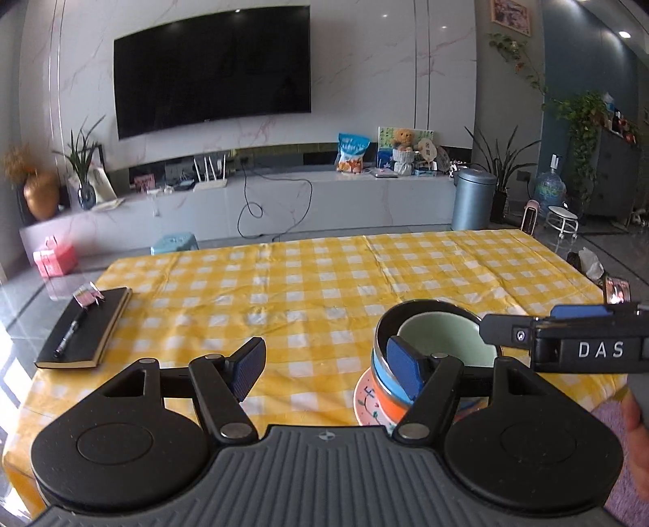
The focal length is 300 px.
### quick check: the point at (441, 215) or the point at (351, 341) closer to cam?
The point at (351, 341).

### Is the camera more than 20 centimetres away from the point at (308, 318)? Yes or no?
Yes.

### Which of the point at (177, 318) and the point at (344, 141) is at the front, depth-wise?
The point at (177, 318).

### What's the distance to the point at (186, 192) from the camera position in centimetres?
151.2 centimetres.

### Estimate how far from the lens the point at (366, 329) is. (in centimetres)
43.4 centimetres.

### How far from the point at (344, 141) is the point at (366, 329) in centimetres?
155.6 centimetres.

